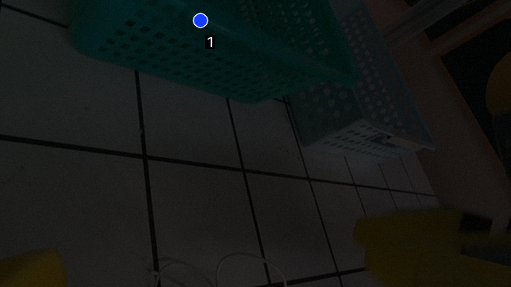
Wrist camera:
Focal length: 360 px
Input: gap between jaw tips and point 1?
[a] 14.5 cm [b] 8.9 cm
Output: [a] 14.5 cm
